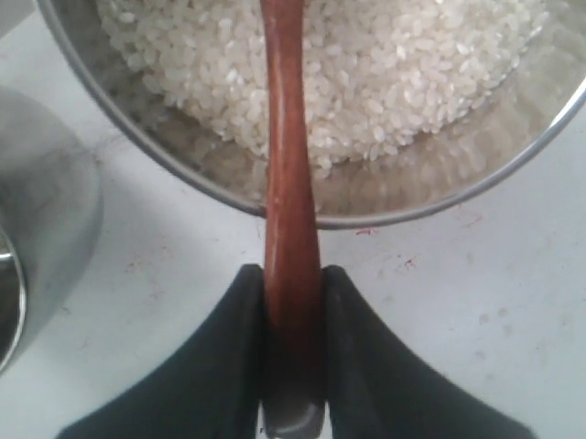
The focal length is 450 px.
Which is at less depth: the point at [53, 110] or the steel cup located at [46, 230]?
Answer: The steel cup located at [46, 230].
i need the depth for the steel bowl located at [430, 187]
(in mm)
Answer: About 116 millimetres.
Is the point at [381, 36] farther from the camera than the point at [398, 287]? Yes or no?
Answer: No.
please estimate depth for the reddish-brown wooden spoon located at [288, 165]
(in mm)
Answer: About 101 millimetres.
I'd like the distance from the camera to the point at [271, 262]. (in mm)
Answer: About 102 millimetres.
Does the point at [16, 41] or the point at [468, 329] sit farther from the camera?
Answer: The point at [468, 329].
